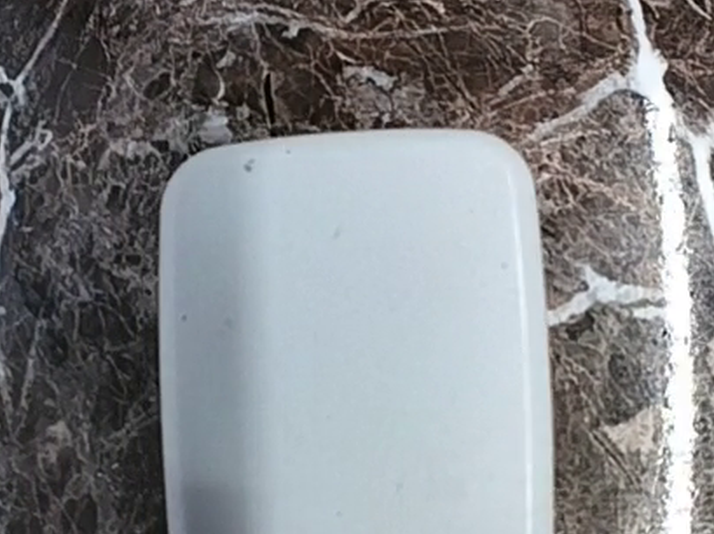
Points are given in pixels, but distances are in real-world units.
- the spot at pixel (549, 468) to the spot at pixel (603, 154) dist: 113 millimetres.
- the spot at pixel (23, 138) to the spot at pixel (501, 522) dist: 202 millimetres.
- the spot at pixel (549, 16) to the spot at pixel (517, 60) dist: 19 millimetres.
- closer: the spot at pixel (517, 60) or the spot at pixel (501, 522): The spot at pixel (501, 522).
